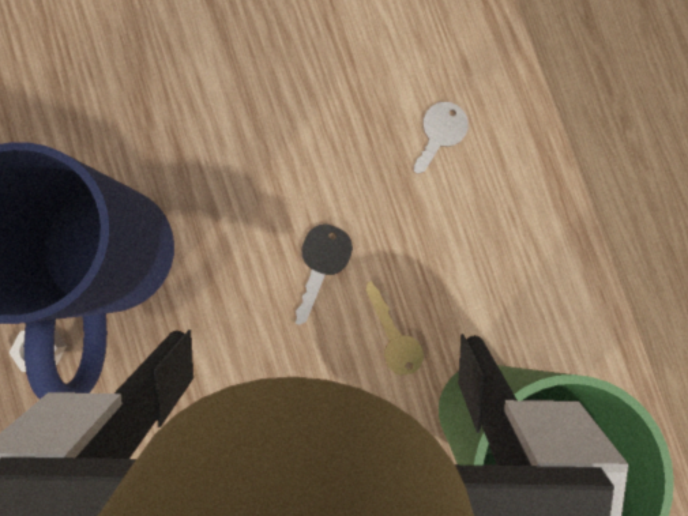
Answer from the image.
Let me know the depth of the key at [442, 131].
Options: 11.0 in | 6.1 in
Answer: 11.0 in
What's the distance from my viewpoint to the mug at [40, 248]?
Options: 16.3 in | 6.6 in | 10.4 in | 4.2 in
Answer: 10.4 in
Please tell me the depth of point [387, 311] as seen from the camera.
Options: 10.8 in | 7.3 in
Answer: 10.8 in
